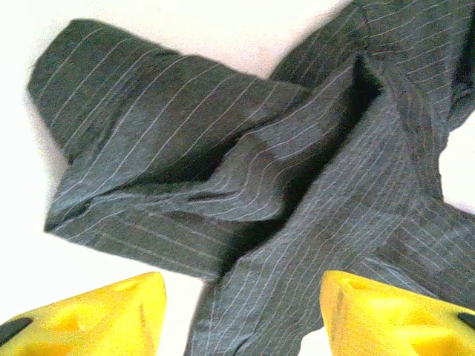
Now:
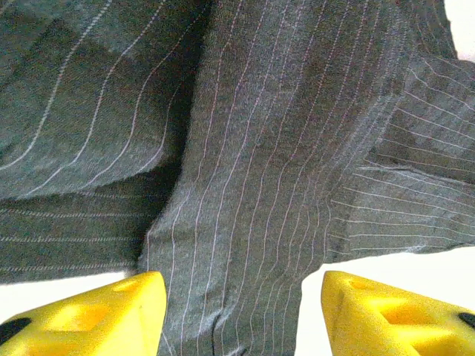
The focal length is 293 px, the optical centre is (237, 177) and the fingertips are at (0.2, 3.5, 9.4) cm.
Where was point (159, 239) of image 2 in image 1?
[244, 264]
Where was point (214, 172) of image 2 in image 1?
[292, 232]
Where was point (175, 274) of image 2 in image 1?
[241, 293]
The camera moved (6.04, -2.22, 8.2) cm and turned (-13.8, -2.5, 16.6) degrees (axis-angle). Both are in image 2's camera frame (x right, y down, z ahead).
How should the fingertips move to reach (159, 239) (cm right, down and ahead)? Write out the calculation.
In image 1: (244, 264)
Lens distortion: small
Corrected for the turn = (244, 264) rotated by (13.8, 2.5, -16.6) degrees = (270, 185)
Shift in x = 270 - 159 = 111 px
Pixels from centre = 270 - 237 = 33 px
Depth = (focal length * move right - pixels from centre * move ahead) / shift = (293 * 6.04 - 33 * 8.2) / 111 = (1769.72 - 270.6) / 111 = 1499.12 / 111 = 13.5 cm
Right of the camera = (x - centre x) * depth / focal length = (159 - 237) * 13.5 / 293 = -3.6 cm
Down from the camera = (y - centre y) * depth / focal length = (239 - 177) * 13.5 / 293 = 2.9 cm
Offset = (right, down, depth) - fingertips = (-3.6, 2.9, 13.5) - (0.2, 3.5, 9.4) = (-3.8, -0.6, 4.1) cm
Between the fingers? no
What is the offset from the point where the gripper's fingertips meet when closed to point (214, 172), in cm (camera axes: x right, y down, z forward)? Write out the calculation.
In image 1: (292, 232)
Lens distortion: small
Corrected for the turn = (292, 232) rotated by (13.8, 2.5, -16.6) degrees = (308, 142)
Shift in x = 308 - 214 = 94 px
Pixels from centre = 308 - 237 = 71 px
Depth = (focal length * move right - pixels from centre * move ahead) / shift = (293 * 6.04 - 71 * 8.2) / 94 = (1769.72 - 582.2) / 94 = 1187.52 / 94 = 12.6 cm
Right of the camera = (x - centre x) * depth / focal length = (214 - 237) * 12.6 / 293 = -1.0 cm
Down from the camera = (y - centre y) * depth / focal length = (172 - 177) * 12.6 / 293 = -0.2 cm
Offset = (right, down, depth) - fingertips = (-1.0, -0.2, 12.6) - (0.2, 3.5, 9.4) = (-1.2, -3.7, 3.2) cm
Between the fingers? no
